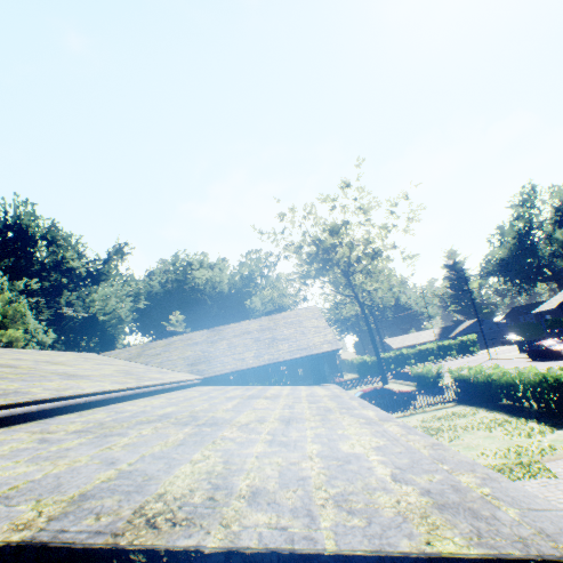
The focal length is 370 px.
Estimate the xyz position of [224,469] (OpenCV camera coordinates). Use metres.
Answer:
(-0.33, 1.10, 2.03)

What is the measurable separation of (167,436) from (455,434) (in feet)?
51.5

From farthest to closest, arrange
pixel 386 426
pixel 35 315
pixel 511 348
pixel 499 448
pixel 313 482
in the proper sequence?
1. pixel 511 348
2. pixel 35 315
3. pixel 499 448
4. pixel 386 426
5. pixel 313 482

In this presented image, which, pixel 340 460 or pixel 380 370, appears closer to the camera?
pixel 340 460

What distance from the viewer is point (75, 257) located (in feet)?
141

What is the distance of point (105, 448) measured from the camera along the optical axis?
2.58m

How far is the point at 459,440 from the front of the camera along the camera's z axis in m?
14.5

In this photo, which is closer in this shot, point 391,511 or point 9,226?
point 391,511

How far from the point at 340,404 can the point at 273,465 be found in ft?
11.2

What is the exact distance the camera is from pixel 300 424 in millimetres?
3610

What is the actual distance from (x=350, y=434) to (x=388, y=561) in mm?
2005

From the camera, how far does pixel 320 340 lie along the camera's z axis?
39.3 ft

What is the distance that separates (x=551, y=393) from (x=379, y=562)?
20.0m

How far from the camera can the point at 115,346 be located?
1790 inches

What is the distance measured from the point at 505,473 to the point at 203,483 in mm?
11933

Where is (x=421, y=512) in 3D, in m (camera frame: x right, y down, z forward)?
(0.57, 0.94, 1.43)

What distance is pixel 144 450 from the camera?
251cm

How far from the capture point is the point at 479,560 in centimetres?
111

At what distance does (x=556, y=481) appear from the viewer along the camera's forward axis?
30.5 feet

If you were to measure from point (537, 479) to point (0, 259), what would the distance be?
167 feet

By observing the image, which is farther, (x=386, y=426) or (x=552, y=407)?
(x=552, y=407)

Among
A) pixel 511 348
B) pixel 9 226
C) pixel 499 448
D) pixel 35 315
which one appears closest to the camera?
pixel 499 448

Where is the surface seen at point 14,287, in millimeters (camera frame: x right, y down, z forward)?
(-26737, 721, 35641)
